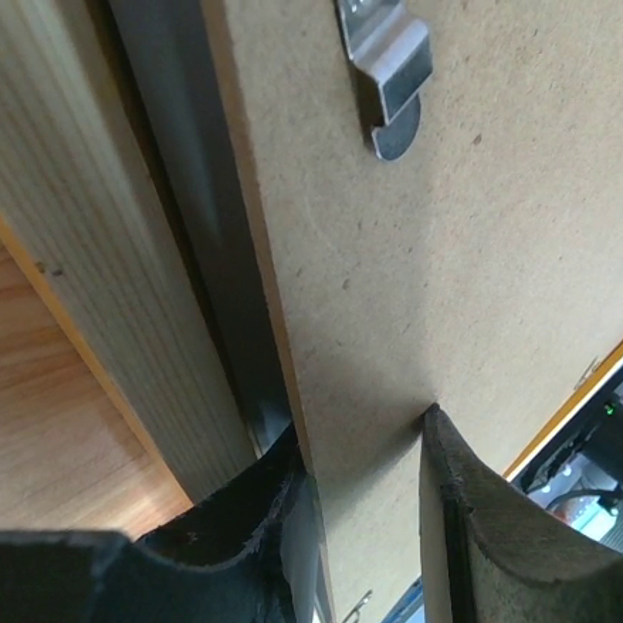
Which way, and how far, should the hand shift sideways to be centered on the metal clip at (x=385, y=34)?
0.2 cm to the right
